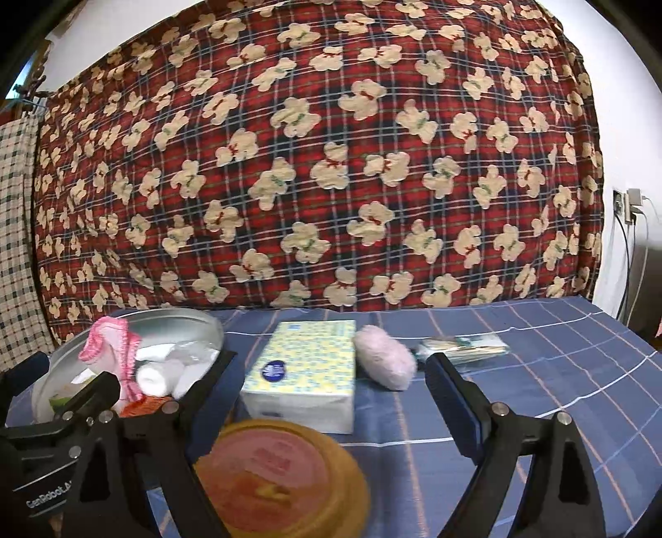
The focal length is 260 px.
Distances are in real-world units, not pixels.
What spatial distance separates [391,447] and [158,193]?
0.515 meters

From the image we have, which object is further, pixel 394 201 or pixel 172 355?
pixel 394 201

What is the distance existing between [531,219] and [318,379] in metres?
0.489

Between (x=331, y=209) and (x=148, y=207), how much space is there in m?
0.352

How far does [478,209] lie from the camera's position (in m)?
0.392

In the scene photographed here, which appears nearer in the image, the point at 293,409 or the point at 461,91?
the point at 293,409

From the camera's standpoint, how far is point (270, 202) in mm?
379

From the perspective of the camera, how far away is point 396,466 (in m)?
0.156

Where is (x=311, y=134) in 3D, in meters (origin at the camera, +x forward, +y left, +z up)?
(0.341, 0.035, 0.232)

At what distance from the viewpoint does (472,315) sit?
0.403m

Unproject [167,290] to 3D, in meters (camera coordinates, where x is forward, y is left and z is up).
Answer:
(0.450, 0.347, -0.011)

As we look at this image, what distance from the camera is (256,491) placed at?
9.7 centimetres

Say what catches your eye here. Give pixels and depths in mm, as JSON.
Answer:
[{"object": "tissue box", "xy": [304, 372], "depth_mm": 203}]

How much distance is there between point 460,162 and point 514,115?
7.48 inches

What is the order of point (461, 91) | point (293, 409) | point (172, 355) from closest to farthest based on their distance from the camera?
point (293, 409) < point (172, 355) < point (461, 91)

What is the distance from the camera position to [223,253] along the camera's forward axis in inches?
16.14

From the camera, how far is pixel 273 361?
0.716 feet

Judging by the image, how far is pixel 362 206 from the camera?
1.269 feet
